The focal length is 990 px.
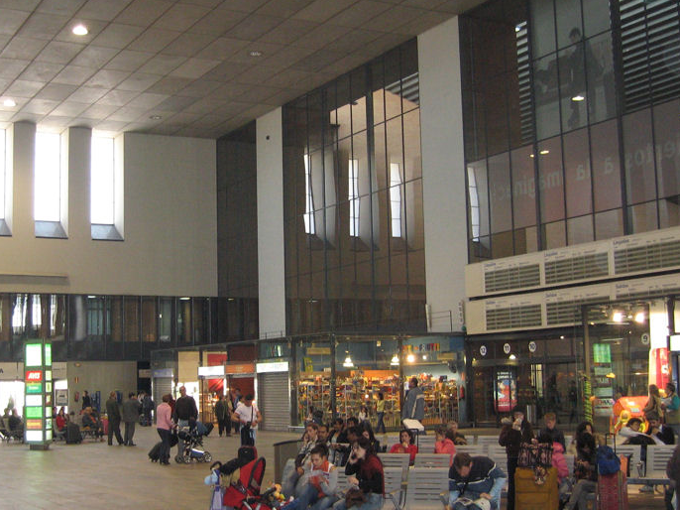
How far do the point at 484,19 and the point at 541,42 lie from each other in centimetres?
270

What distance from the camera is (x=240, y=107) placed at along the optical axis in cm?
3819

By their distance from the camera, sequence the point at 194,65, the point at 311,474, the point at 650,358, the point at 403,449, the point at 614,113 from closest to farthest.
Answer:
the point at 311,474 → the point at 403,449 → the point at 650,358 → the point at 614,113 → the point at 194,65

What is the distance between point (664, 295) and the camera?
59.1 ft

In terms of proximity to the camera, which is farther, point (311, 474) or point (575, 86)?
point (575, 86)

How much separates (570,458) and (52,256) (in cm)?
3065

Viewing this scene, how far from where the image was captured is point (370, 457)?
411 inches

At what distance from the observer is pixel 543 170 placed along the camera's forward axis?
1041 inches

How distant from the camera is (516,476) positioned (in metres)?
10.9

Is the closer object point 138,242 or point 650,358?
point 650,358

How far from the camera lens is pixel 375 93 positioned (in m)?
33.1

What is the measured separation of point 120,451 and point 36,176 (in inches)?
744

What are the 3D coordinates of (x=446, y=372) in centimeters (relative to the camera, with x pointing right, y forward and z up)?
(307, 2856, -339)

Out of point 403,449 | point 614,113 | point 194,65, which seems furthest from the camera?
point 194,65

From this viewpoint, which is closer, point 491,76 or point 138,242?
point 491,76

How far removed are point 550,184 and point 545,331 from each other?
3.94 metres

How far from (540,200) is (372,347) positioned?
6.07 metres

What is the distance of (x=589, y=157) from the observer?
25042mm

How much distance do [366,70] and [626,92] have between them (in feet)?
37.4

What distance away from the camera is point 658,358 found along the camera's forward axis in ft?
61.5

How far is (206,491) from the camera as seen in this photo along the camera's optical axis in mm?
15145

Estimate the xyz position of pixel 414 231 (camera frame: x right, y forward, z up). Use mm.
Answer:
(2348, 31179, 730)

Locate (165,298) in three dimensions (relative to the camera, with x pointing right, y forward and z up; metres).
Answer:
(-7.58, 42.40, -1.87)
